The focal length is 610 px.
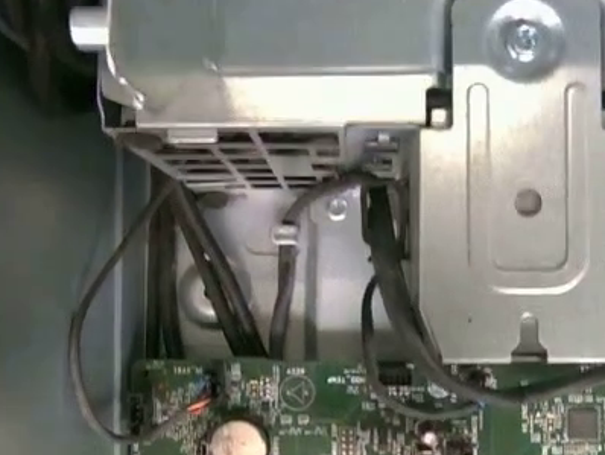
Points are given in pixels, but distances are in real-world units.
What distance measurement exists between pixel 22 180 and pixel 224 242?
9.2 centimetres

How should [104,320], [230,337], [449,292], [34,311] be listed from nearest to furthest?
[449,292]
[34,311]
[104,320]
[230,337]

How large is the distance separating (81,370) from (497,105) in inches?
5.40

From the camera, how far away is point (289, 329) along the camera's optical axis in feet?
0.752

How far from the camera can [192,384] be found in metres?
0.215

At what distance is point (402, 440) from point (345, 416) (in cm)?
2.2

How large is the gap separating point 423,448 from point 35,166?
145 millimetres

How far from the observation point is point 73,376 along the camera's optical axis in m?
0.176

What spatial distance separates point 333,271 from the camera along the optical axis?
0.755 ft

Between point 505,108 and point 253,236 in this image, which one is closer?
point 505,108

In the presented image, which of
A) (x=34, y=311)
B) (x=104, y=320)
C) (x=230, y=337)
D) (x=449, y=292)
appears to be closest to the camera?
(x=449, y=292)

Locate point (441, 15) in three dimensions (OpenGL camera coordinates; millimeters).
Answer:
(32, 48, -139)

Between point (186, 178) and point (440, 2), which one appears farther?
point (186, 178)

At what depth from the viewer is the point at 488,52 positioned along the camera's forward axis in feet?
0.447

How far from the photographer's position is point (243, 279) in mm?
235

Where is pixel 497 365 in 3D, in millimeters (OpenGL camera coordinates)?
(69, -49, -207)

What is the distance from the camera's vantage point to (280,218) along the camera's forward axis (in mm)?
236

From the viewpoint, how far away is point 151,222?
9.25 inches

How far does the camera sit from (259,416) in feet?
0.696

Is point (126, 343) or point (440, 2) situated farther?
point (126, 343)

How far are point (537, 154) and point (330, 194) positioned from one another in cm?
8.6

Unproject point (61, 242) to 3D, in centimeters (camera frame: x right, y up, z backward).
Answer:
(-6.8, -0.5, -17.6)
